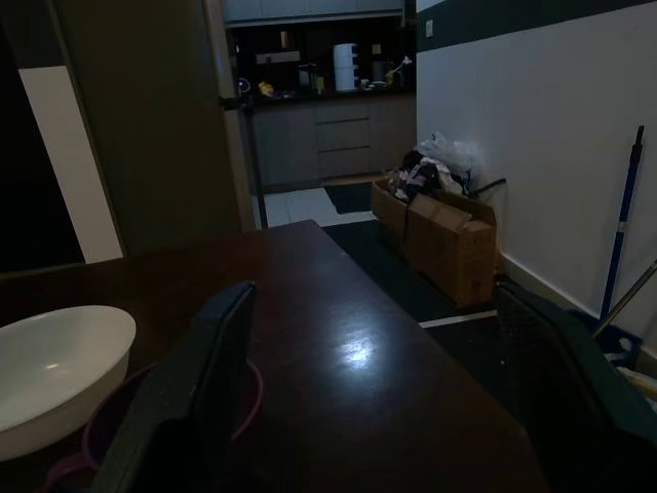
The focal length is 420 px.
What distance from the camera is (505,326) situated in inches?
3.98

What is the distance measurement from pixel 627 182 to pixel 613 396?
1304 millimetres

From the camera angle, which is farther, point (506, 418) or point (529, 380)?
point (506, 418)

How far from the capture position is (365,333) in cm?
39.5

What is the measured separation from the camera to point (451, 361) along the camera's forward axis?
1.133ft

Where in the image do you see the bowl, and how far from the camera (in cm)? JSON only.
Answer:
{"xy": [58, 370], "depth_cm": 36.1}

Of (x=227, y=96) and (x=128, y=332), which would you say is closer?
(x=128, y=332)

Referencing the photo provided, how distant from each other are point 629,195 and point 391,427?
116.0 cm

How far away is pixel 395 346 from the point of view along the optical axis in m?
0.37

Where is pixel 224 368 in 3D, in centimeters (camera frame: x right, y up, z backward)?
(-2.0, -2.5, -8.1)

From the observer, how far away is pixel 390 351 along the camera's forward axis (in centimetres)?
36.5

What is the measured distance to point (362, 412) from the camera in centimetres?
30.2

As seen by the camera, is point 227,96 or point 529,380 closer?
point 529,380

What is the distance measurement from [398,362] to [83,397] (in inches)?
9.17

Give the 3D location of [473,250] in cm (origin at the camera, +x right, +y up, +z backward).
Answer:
(49.8, -3.0, -145.0)

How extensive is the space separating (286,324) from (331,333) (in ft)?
0.16

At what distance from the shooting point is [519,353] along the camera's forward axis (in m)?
0.09

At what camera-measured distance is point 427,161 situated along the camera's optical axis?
178.7cm
